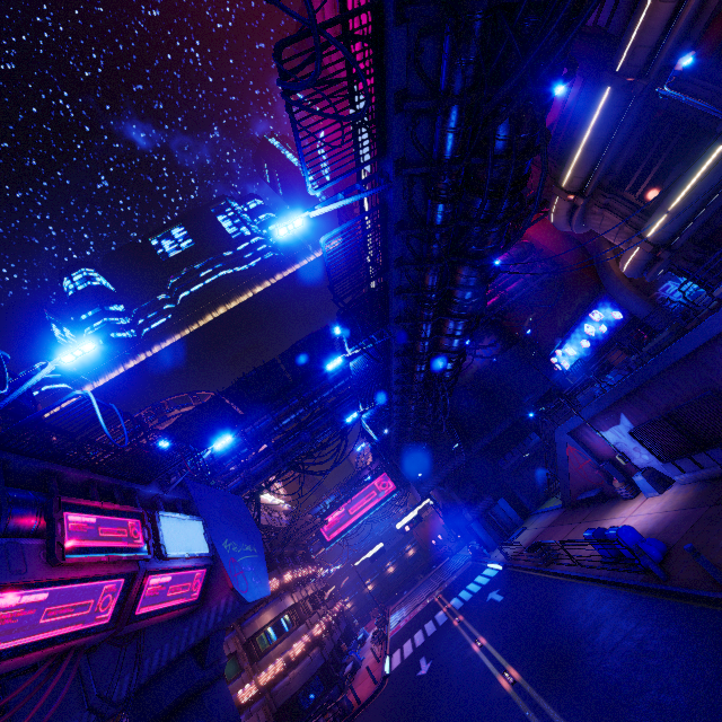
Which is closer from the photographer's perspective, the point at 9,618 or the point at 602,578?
the point at 9,618

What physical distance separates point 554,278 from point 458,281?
79.6 ft

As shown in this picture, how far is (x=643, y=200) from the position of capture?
16906 millimetres

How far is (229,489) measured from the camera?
25.2 metres

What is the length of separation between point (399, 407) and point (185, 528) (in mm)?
15767

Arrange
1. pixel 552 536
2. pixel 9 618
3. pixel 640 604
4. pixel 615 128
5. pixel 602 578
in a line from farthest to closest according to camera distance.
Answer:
pixel 552 536
pixel 615 128
pixel 602 578
pixel 640 604
pixel 9 618

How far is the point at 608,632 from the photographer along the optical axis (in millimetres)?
10977

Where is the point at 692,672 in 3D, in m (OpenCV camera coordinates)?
(7.11, 6.70, 7.75)

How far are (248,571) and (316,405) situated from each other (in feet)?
40.3

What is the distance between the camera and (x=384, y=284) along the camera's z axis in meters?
13.3

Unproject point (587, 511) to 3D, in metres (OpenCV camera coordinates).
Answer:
(13.90, 9.26, 22.19)

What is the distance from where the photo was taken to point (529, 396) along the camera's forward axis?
38.0 metres

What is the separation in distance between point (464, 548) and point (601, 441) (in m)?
35.0

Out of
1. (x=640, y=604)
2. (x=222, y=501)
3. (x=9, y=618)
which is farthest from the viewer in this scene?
(x=222, y=501)

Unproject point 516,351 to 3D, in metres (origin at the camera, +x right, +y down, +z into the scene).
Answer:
(17.40, -1.08, 40.50)

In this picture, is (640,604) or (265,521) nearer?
(640,604)

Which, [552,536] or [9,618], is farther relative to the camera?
[552,536]

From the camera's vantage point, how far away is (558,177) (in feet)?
62.9

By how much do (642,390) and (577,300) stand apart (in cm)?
1984

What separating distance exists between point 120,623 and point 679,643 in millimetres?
14489

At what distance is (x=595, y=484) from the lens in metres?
21.9

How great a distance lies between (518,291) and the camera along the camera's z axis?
30938 millimetres

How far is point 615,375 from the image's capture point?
16.0m
